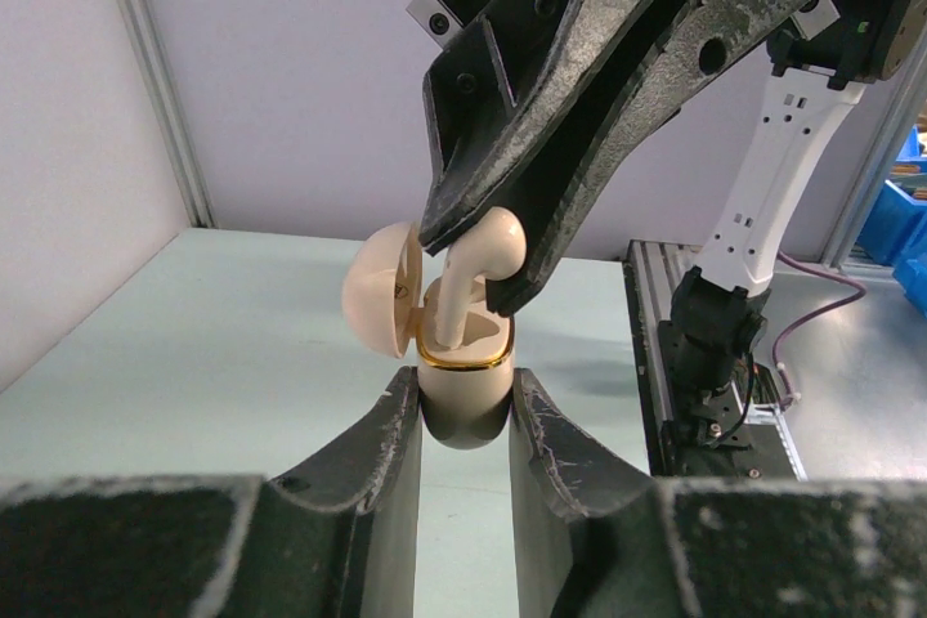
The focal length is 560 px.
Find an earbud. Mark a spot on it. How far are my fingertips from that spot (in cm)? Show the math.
Where the fingertips would meet: at (471, 380), depth ≈ 14.9 cm
Earbud: at (487, 254), depth ≈ 11.0 cm
Forward = object depth - fingertip depth = 11.0 - 14.9 = -3.9 cm
Right of the fingertips ≈ 0.3 cm
Down from the fingertips ≈ -3.0 cm
Distance = √(forward² + right² + down²) = √((-3.9)² + 0.3² + (-3.0)²) = 4.9 cm
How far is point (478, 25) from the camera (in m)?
0.151
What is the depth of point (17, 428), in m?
0.569
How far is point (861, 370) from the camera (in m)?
0.662
